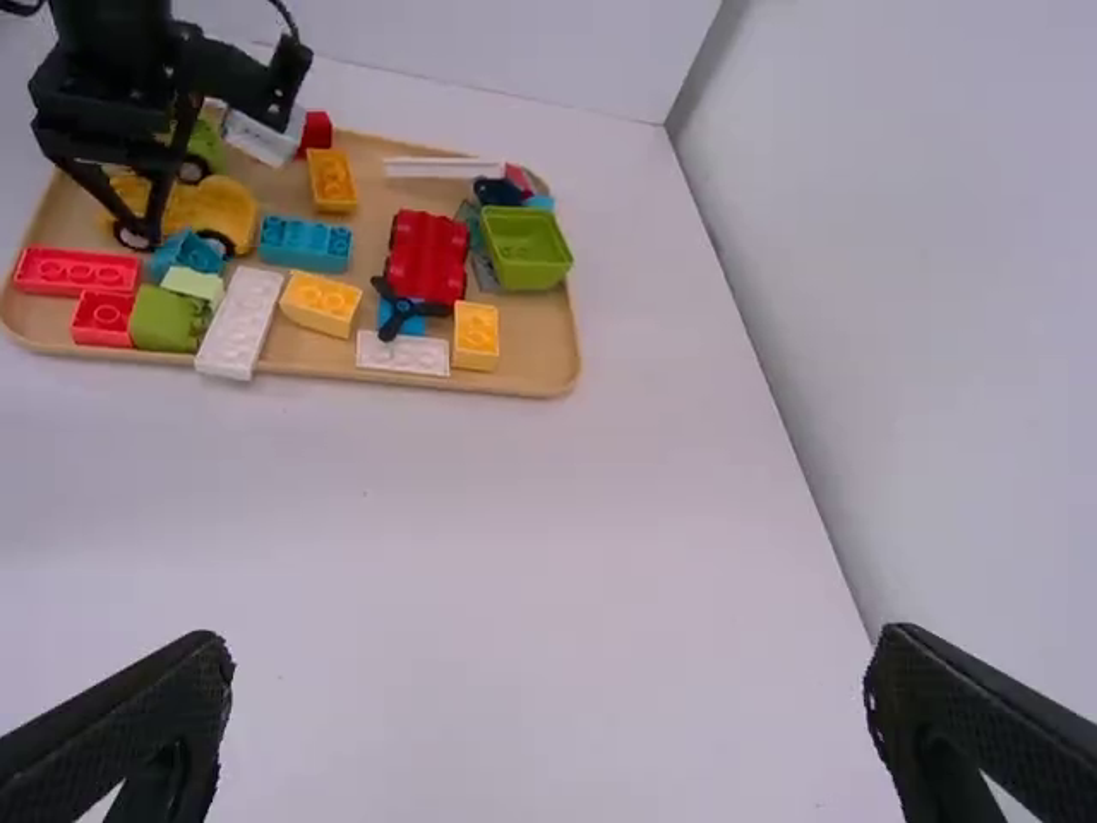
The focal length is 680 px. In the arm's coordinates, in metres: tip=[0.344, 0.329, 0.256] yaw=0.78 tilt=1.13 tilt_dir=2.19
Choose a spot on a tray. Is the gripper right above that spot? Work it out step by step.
Tray: pixel (540, 345)
Spot straight below the gripper: below the picture
Offset right in the picture ≈ 0.083 m
Offset up in the picture ≈ 0.338 m
Picture right, in the arm's axes = (cos(yaw), sin(yaw)) = (cos(0.78), sin(0.78)) = (0.711, 0.703)
Picture up, in the arm's axes = (-sin(yaw), cos(yaw)) = (-0.703, 0.711)
Move = offset right · picture right + offset up · picture up = 0.083 · (0.711, 0.703) + 0.338 · (-0.703, 0.711) = (-0.179, 0.299) m
Target = tip + move = (0.344, 0.329) + (-0.179, 0.299) = (0.165, 0.628) m
Length of the move = √((-0.179)² + 0.299²) = 0.348 m
Lined up (within 0.02 m)? 0.348 ≥ 0.02, so no
